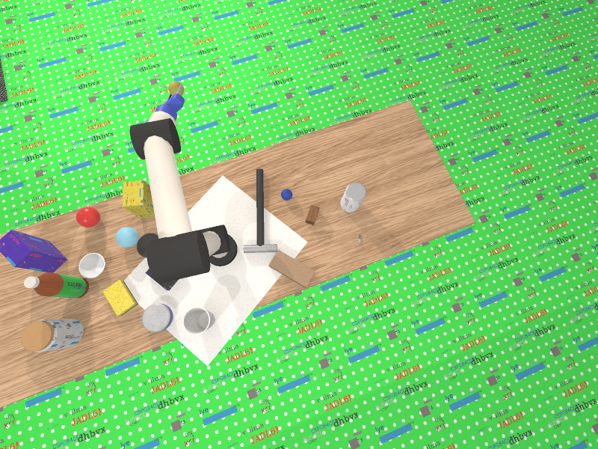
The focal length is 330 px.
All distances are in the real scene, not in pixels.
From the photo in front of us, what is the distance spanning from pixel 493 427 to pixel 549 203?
1.246m

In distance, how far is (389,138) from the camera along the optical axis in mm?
1222

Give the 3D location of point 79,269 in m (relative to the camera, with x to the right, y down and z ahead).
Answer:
(-0.698, 0.142, 1.040)

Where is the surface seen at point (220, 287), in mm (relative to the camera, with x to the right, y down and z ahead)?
(-256, 205, 1062)

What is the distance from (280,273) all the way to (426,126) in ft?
4.771

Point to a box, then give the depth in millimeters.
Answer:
(31, 252), 924 millimeters

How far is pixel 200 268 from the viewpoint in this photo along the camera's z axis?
23.08 inches

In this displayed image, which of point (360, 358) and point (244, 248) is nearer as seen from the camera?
point (244, 248)

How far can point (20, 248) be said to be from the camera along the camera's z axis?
92.2cm

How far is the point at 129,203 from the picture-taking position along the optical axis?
3.252 feet

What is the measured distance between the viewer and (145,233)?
1102 millimetres

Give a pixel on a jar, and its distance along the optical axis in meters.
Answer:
(51, 334), 0.881 meters

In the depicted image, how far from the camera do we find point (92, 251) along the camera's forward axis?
3.545 feet

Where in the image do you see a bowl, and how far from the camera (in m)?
(92, 265), 1.065 m

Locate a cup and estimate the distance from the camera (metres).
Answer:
[197,320], 1.025 metres

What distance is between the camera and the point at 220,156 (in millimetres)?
1900

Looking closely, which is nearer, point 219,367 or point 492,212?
point 219,367

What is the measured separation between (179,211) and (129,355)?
626 millimetres

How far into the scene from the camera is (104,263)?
1047 mm

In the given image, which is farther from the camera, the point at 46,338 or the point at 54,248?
the point at 54,248

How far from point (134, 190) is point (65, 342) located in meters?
0.477
